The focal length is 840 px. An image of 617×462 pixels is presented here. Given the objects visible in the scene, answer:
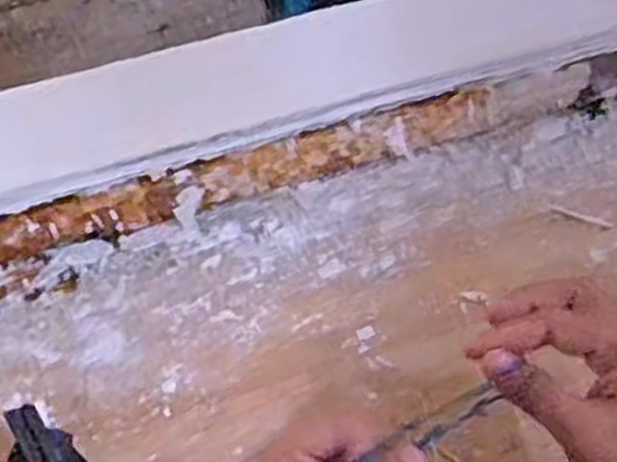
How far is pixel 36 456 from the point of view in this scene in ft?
1.49

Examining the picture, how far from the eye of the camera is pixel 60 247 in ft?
1.93

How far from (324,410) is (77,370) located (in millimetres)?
153

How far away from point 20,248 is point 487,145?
0.33 m

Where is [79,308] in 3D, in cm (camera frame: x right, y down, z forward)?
(-14.4, 5.0, 55.2)

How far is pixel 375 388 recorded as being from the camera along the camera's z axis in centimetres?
48.2

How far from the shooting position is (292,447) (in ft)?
1.53

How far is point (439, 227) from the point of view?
1.857 ft

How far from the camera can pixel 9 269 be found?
57.5 cm

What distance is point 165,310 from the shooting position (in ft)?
1.79

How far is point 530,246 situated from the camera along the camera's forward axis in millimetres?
546

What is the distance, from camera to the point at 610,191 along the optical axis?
57.0 centimetres

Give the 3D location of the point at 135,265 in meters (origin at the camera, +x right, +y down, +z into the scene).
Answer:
(-0.112, 0.024, 0.571)

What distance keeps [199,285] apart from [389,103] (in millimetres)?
177

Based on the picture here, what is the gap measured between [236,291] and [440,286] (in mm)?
132

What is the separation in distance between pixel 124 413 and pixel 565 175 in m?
0.33

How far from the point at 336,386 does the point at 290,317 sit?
60 millimetres

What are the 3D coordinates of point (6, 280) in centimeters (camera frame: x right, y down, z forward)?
(-19.4, 3.4, 57.1)
